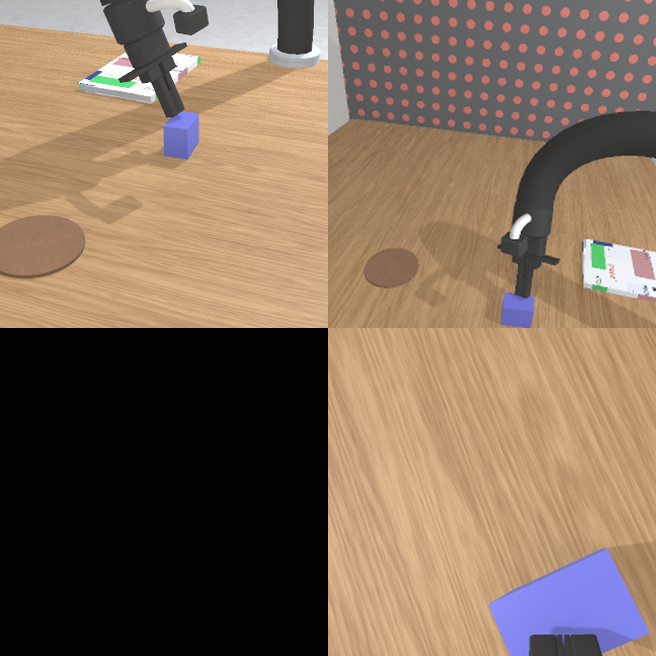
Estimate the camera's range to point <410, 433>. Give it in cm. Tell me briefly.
Its depth is about 19.6 cm.

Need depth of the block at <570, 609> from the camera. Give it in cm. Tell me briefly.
The depth is 11.5 cm.

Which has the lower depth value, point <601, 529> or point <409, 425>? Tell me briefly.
Point <601, 529>.

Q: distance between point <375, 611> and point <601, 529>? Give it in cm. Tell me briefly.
Close to 13.0 cm.

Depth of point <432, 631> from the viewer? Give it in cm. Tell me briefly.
Around 17.4 cm.

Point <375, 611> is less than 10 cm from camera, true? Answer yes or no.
no

